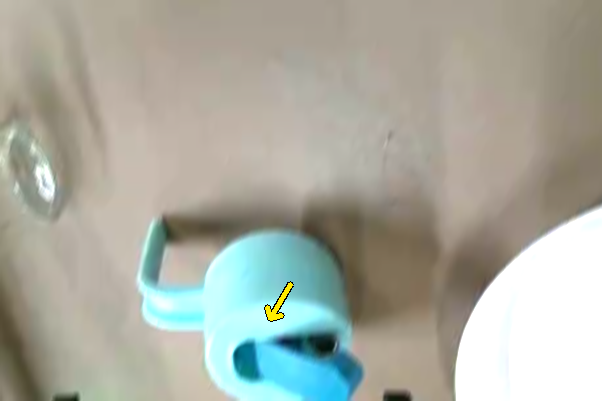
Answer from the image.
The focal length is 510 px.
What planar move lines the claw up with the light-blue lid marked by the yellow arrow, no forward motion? 1.1 cm to the right and 1.3 cm up
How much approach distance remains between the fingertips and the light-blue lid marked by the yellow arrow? 3.9 cm
